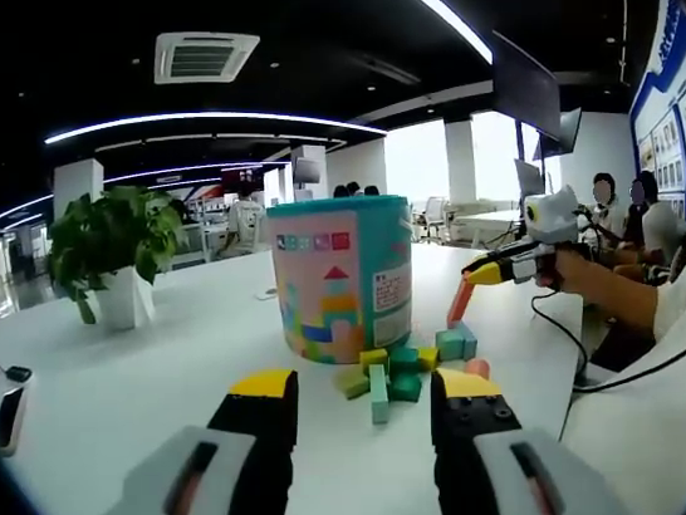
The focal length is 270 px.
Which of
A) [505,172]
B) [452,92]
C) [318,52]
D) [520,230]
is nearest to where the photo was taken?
[520,230]

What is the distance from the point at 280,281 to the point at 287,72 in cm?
376.0

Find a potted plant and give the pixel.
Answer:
[116, 254]

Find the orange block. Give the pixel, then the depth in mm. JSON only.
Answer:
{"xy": [456, 302], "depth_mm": 343}

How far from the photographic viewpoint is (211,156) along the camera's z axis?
611.7 cm

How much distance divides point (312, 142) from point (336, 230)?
6.587 meters

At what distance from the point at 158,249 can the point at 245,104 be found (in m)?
4.390

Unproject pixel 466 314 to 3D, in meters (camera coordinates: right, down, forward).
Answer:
(0.216, 0.100, 0.421)

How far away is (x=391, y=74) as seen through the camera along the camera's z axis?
10.762ft

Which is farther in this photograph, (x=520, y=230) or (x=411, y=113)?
(x=411, y=113)

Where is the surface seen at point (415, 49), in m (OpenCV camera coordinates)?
(0.881, -2.673, 2.531)

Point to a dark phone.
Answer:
(8, 418)

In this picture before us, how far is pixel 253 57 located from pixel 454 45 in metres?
2.501

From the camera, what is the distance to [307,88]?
140.97 inches

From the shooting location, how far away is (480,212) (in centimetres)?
431.2

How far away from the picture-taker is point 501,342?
315mm

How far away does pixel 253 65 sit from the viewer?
2.606 metres

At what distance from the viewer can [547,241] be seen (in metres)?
0.282

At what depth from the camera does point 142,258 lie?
381mm

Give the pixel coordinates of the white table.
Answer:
(127, 393)

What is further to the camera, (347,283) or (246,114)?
(246,114)
